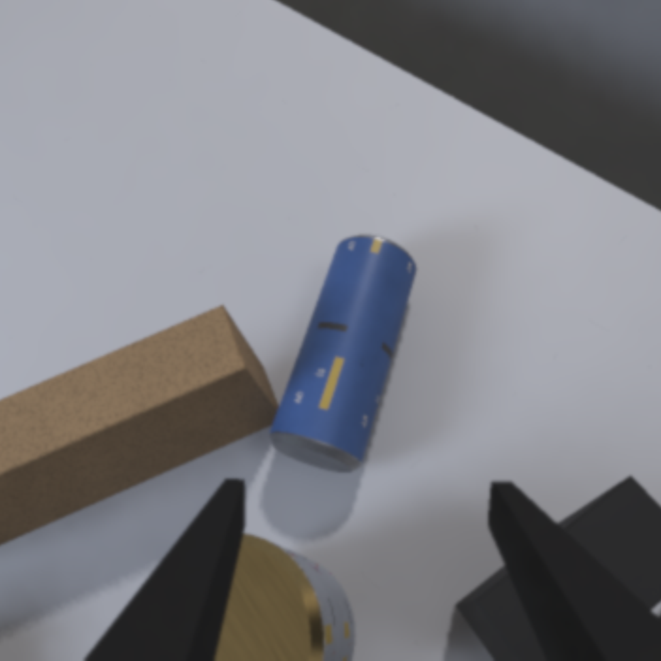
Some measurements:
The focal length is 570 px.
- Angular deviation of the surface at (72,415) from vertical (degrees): 90
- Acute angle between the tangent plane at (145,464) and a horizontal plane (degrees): 90
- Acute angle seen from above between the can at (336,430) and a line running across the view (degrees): 72
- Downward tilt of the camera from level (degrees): 63
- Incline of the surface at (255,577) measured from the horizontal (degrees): 0
